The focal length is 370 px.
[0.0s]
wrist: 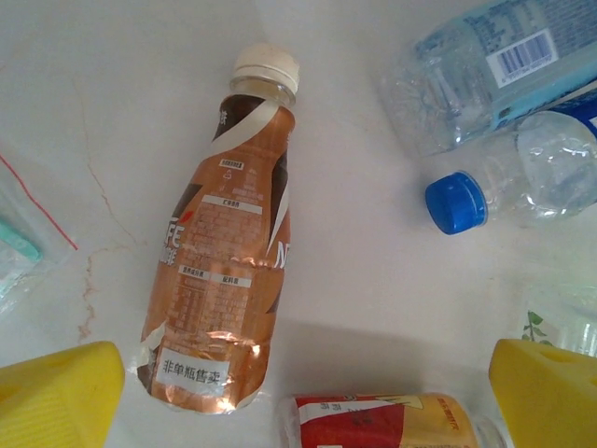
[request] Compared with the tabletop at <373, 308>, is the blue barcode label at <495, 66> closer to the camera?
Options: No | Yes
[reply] Yes
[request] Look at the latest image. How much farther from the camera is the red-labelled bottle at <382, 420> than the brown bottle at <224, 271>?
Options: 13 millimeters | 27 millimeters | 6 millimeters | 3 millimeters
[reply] 27 millimeters
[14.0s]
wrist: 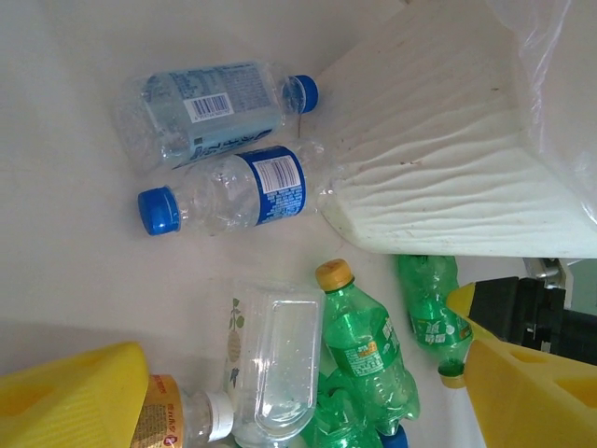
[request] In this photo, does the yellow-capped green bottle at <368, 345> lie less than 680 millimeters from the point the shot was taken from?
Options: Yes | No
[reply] Yes
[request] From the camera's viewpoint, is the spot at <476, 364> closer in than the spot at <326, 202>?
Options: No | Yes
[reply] Yes
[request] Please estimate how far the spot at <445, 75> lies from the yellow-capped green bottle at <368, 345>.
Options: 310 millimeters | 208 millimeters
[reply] 208 millimeters
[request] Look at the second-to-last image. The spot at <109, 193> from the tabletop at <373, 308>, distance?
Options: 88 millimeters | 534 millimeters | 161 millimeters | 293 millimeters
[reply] 161 millimeters
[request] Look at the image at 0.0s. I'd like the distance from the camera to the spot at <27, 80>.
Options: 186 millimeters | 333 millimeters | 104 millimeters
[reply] 186 millimeters
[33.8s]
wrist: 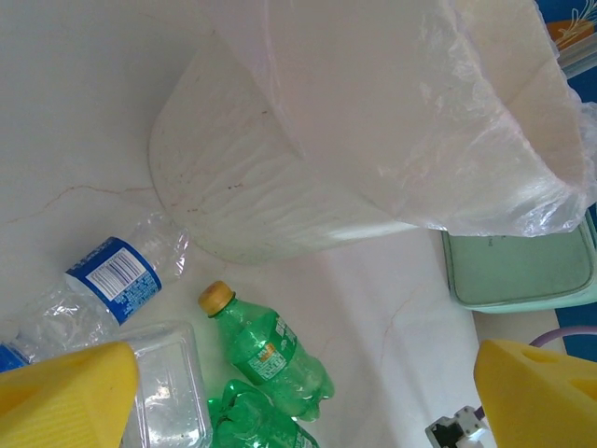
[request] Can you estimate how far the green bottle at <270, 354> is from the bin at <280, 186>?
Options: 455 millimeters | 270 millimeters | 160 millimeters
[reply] 160 millimeters
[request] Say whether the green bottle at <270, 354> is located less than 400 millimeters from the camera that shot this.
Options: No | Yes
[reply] Yes
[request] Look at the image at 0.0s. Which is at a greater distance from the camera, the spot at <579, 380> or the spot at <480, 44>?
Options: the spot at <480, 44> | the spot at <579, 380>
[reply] the spot at <480, 44>
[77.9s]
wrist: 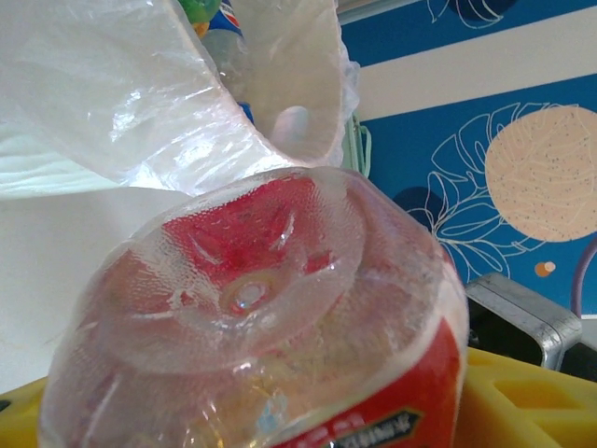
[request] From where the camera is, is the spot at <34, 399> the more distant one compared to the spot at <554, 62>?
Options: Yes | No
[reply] No
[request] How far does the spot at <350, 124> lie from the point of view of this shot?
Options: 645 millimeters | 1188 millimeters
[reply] 645 millimeters
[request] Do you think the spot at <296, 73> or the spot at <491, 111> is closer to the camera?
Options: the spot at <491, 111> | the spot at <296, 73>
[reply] the spot at <296, 73>
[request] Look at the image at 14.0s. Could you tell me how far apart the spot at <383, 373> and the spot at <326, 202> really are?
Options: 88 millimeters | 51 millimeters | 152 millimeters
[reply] 152 millimeters
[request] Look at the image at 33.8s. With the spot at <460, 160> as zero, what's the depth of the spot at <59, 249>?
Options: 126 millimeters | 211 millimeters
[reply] 126 millimeters
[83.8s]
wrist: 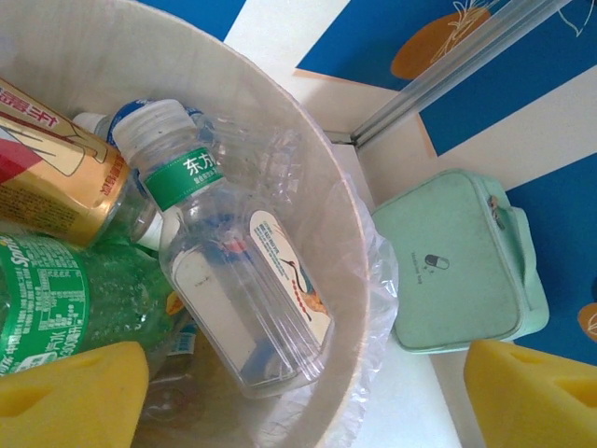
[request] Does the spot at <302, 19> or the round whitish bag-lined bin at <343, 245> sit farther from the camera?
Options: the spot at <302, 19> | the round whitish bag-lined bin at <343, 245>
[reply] the spot at <302, 19>
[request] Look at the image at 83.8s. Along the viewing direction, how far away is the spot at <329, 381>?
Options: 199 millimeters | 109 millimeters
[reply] 199 millimeters
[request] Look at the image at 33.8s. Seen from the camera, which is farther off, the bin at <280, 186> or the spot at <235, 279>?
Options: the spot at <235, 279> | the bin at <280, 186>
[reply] the spot at <235, 279>
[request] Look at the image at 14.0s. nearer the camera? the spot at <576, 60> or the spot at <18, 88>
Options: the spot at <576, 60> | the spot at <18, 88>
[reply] the spot at <576, 60>
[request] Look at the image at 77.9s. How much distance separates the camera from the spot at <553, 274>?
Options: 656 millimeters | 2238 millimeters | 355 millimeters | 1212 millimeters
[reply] 656 millimeters
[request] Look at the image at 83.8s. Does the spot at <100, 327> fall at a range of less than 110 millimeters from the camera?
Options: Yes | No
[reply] No
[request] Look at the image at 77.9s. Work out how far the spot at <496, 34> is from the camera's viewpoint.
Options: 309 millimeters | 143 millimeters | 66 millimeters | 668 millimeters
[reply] 668 millimeters
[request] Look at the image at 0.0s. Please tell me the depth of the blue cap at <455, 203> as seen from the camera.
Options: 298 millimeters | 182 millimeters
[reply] 182 millimeters
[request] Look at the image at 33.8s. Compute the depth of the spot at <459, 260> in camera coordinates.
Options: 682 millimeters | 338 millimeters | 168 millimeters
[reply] 682 millimeters
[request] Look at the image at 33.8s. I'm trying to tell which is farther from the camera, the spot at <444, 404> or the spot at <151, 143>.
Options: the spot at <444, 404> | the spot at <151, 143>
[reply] the spot at <444, 404>
